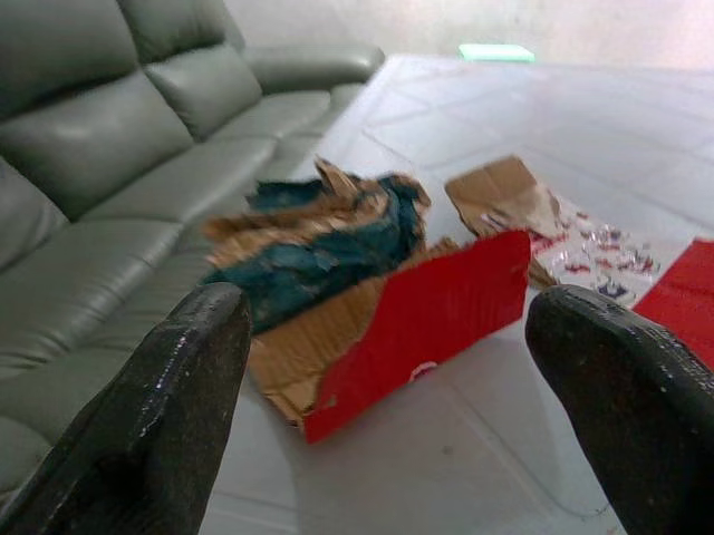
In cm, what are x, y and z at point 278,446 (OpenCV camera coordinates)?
(-2.8, 6.4, 15.7)

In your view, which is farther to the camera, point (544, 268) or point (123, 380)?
point (544, 268)

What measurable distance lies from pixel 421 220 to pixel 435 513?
13.3 centimetres

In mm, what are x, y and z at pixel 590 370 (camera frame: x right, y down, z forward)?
(41, 19, 79)

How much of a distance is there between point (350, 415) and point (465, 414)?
4.4 centimetres

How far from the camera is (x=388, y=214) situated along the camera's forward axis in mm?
222

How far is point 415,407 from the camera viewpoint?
0.170 m

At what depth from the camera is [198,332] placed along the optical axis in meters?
0.074

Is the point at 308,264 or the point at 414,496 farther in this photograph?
the point at 308,264

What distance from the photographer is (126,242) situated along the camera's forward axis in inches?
33.37

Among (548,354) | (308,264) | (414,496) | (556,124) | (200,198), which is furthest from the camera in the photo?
(200,198)

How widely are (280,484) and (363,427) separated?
0.111ft

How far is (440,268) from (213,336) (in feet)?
0.302

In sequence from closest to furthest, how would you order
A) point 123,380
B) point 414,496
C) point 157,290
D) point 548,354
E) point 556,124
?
point 123,380, point 548,354, point 414,496, point 556,124, point 157,290

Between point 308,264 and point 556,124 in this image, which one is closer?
point 308,264

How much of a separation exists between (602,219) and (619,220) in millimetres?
10

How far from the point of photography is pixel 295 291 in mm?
201

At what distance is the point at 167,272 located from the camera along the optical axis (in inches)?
31.47

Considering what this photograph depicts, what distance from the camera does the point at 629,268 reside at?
0.232 m

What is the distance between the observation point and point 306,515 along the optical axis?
138 mm

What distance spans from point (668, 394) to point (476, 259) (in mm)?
99

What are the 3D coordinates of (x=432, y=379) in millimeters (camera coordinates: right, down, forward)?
(29, 46, 180)

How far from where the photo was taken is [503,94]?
0.561 meters
